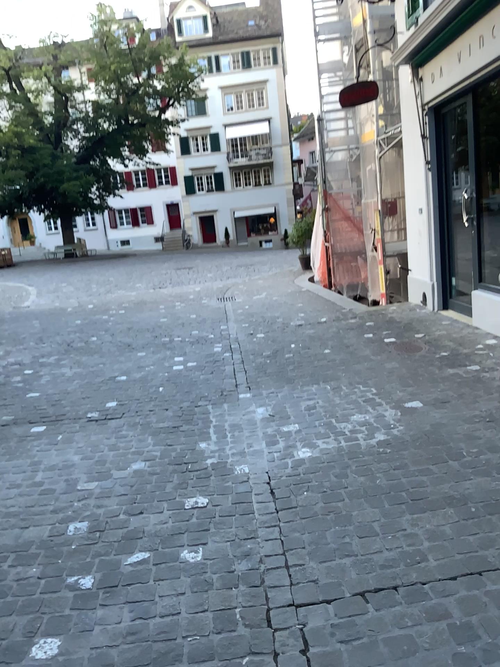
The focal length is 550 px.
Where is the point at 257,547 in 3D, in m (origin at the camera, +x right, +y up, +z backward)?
(0.04, -0.92, -2.32)

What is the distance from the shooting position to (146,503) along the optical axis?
9.07 feet

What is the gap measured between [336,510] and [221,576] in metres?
0.64

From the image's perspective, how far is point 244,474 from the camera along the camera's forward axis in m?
3.00

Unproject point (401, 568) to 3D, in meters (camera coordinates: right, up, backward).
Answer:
(0.56, -0.90, -2.06)

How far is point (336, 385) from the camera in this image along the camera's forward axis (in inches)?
169

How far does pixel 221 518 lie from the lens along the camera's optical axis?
2.56m

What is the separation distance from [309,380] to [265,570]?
245 centimetres

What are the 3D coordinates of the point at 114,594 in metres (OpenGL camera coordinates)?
(-0.51, -1.01, -2.09)

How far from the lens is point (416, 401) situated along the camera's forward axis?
3.70 metres

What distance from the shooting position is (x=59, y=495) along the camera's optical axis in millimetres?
2941

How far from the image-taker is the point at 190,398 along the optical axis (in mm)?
4371

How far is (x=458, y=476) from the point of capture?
2.65m

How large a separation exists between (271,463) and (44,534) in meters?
1.21

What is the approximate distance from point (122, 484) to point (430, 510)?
158 cm

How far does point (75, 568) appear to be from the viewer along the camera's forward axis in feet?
7.45

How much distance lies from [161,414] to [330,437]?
135cm
